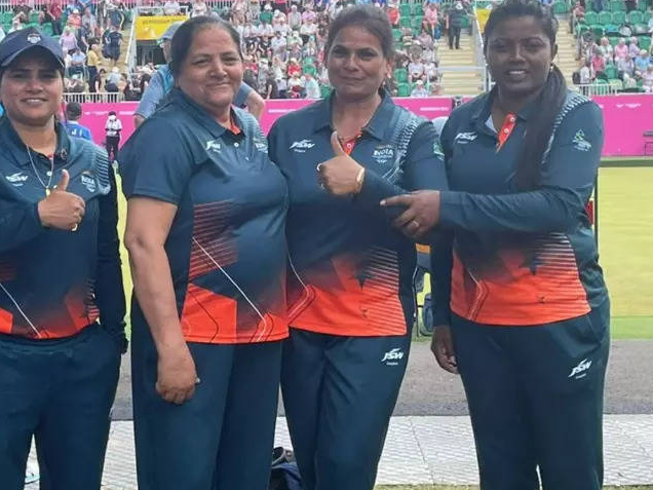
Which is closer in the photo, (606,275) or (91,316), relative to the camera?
(91,316)

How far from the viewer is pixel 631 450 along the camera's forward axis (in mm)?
5920

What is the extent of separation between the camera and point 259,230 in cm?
366

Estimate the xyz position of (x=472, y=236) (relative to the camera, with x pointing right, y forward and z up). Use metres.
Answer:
(0.48, 4.00, 0.03)

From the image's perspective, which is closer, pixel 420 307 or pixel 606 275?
pixel 420 307

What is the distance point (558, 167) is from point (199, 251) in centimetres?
119

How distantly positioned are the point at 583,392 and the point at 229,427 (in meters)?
1.14

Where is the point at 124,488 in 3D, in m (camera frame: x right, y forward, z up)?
(-0.89, 5.27, -1.08)

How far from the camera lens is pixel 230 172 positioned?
12.0 ft

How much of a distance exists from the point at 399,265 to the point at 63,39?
29.6 m

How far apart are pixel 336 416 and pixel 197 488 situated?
1.58 ft

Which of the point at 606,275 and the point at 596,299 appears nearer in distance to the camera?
the point at 596,299

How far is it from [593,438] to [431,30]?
31.1 meters

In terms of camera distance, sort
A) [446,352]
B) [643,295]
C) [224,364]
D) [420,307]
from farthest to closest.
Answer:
1. [643,295]
2. [420,307]
3. [446,352]
4. [224,364]

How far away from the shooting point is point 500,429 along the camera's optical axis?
400 cm

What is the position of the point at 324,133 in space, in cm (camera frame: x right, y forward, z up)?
(-1, 391, 36)

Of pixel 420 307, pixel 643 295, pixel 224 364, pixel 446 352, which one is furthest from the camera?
pixel 643 295

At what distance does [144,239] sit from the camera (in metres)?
3.52

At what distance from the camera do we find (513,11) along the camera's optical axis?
4047mm

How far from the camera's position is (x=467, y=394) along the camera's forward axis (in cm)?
403

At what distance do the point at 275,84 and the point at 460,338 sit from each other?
1072 inches

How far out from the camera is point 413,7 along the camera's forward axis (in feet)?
116

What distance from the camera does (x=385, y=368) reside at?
378cm
